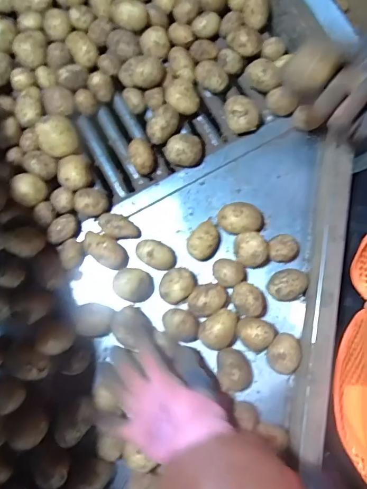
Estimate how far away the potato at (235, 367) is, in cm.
46.3
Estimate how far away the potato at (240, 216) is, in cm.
50.4
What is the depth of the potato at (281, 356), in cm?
46.3
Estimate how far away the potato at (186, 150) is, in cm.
51.9
